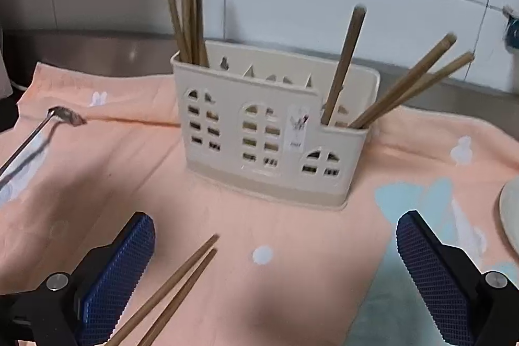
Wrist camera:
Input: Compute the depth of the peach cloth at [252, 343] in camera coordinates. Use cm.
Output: 21.6 centimetres
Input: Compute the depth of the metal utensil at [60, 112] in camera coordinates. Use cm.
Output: 38.7 centimetres
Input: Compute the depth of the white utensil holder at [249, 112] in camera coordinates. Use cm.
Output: 29.3 centimetres
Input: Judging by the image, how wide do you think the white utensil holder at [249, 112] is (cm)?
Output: 18.7 centimetres
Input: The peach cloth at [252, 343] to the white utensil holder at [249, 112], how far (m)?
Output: 0.202 metres
